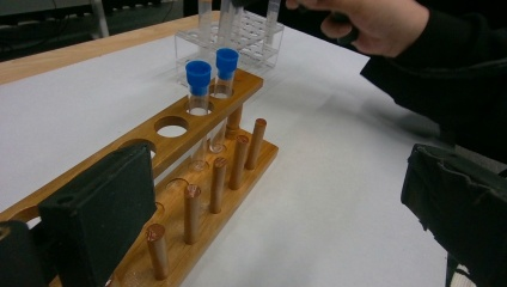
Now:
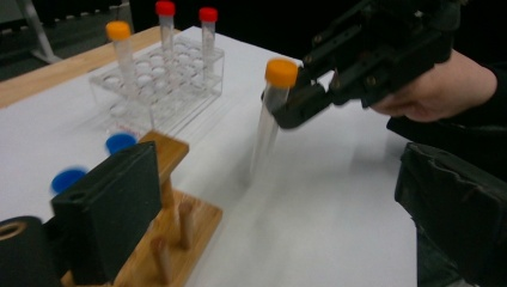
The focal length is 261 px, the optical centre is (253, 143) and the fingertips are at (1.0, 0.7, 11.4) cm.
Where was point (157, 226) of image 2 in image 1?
[225, 150]
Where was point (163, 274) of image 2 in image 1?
[233, 181]
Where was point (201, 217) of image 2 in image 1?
[262, 149]
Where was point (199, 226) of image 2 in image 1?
[260, 155]
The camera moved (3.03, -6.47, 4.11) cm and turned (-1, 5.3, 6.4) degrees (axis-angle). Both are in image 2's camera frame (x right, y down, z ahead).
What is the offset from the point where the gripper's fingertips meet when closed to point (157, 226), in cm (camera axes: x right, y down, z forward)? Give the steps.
Match in image 1: (225, 150)
Lens distortion: small
Corrected for the turn = (225, 150) rotated by (1, -5.3, -6.4) degrees = (201, 150)
Parallax in y = 150 - 226 = -76 px
Pixels from centre = 150 - 143 = 7 px
Depth = (focal length · move down - pixels from centre · move ahead) / parallax = (261 · (-6.47) - 7 · 4.11) / (-76) = (-1688.67 - 28.77) / (-76) = -1717.44 / (-76) = 22.6 cm
Right of the camera = (x - centre x) · depth / focal length = (157 - 253) · 22.6 / 261 = -8.3 cm
Down from the camera = (y - centre y) · depth / focal length = (226 - 143) · 22.6 / 261 = 7.2 cm
From the fingertips = (right, down, depth) - fingertips = (-8.3, 7.2, 22.6) - (1.0, 0.7, 11.4) = (-9.3, 6.5, 11.2) cm
Between the fingers? no
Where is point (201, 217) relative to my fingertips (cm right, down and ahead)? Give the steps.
Match in image 1: (262, 149)
Lens distortion: small
Corrected for the turn = (262, 149) rotated by (1, -5.3, -6.4) degrees = (238, 145)
Parallax in y = 145 - 217 = -72 px
Pixels from centre = 145 - 143 = 2 px
Depth = (focal length · move down - pixels from centre · move ahead) / parallax = (261 · (-6.47) - 2 · 4.11) / (-72) = (-1688.67 - 8.22) / (-72) = -1696.89 / (-72) = 23.6 cm
Right of the camera = (x - centre x) · depth / focal length = (201 - 253) · 23.6 / 261 = -4.7 cm
Down from the camera = (y - centre y) · depth / focal length = (217 - 143) · 23.6 / 261 = 6.7 cm
From the fingertips = (right, down, depth) - fingertips = (-4.7, 6.7, 23.6) - (1.0, 0.7, 11.4) = (-5.7, 6.0, 12.2) cm
Between the fingers? no
